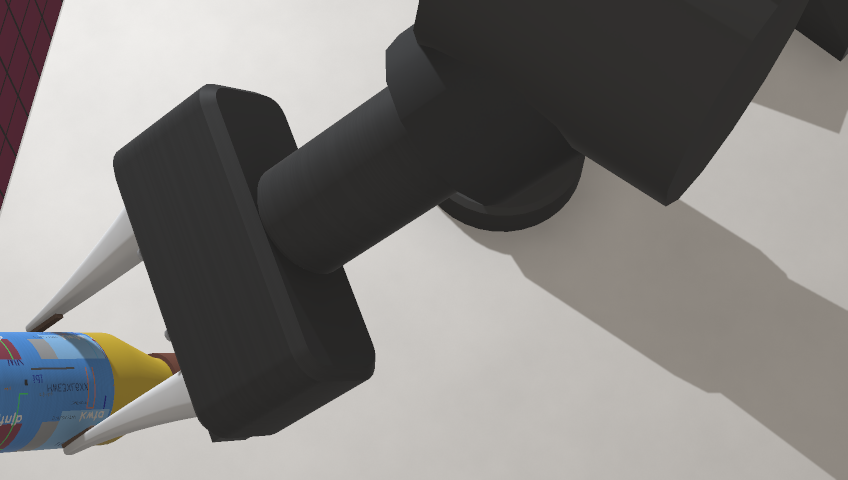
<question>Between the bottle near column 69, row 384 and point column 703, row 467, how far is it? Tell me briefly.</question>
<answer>Roughly 51.9 centimeters.</answer>
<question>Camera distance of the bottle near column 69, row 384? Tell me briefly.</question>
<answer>Maybe 62.5 centimeters.</answer>
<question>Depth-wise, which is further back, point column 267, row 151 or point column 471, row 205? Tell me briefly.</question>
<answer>Point column 471, row 205 is farther.</answer>
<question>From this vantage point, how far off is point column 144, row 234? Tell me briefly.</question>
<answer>Maybe 58.7 centimeters.</answer>
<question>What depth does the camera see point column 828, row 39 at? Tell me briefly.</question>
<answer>I'd say 113.3 centimeters.</answer>
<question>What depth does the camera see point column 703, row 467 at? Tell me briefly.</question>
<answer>Approximately 102.0 centimeters.</answer>
